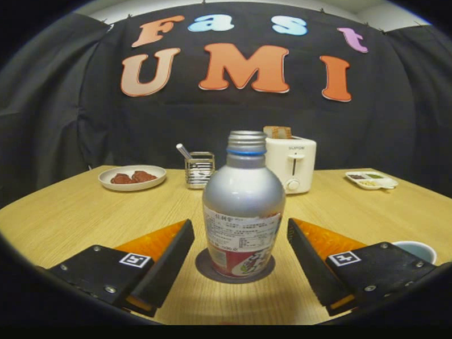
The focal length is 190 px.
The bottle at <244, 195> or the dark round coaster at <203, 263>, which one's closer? the bottle
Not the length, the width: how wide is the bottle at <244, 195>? 6.6 cm
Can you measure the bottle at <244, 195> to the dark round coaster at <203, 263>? 13.6 cm
